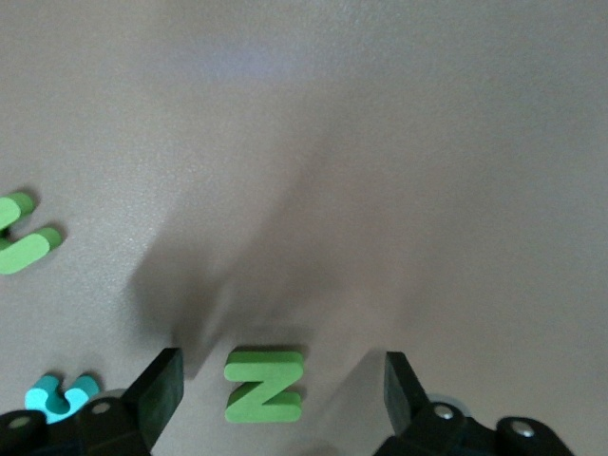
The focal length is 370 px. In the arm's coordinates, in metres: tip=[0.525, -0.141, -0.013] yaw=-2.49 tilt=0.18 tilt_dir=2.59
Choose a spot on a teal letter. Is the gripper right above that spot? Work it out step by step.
Teal letter: at (38, 397)
Spot straight below the gripper: (283, 371)
Error right in the picture ≈ -0.096 m
Error up in the picture ≈ 0.006 m, after correcting for the viewing angle (in raw pixels, the point is below the landing spot)
Picture right, in the arm's axes = (cos(yaw), sin(yaw)) = (cos(-2.49), sin(-2.49)) = (-0.795, -0.606)
Picture up, in the arm's axes = (-sin(yaw), cos(yaw)) = (0.606, -0.795)
Move = error right × picture right + error up × picture up = -0.096 × (-0.795, -0.606) + 0.006 × (0.606, -0.795) = (0.080, 0.053) m
Target = tip + move = (0.525, -0.141) + (0.080, 0.053) = (0.605, -0.088) m
Distance to move = √(0.080² + 0.053²) = 0.096 m
Lined up (within 0.02 m)? 0.096 ≥ 0.02, so no
